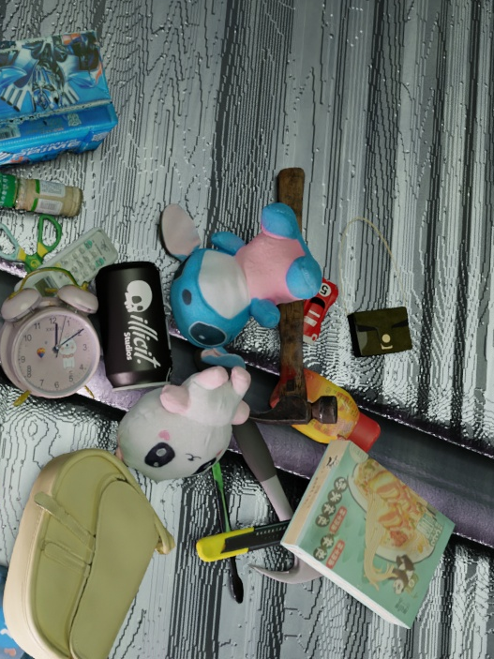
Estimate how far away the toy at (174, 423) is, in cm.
97.9
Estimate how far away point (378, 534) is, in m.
1.00
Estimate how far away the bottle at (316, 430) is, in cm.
105.6
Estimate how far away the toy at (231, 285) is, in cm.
101.6
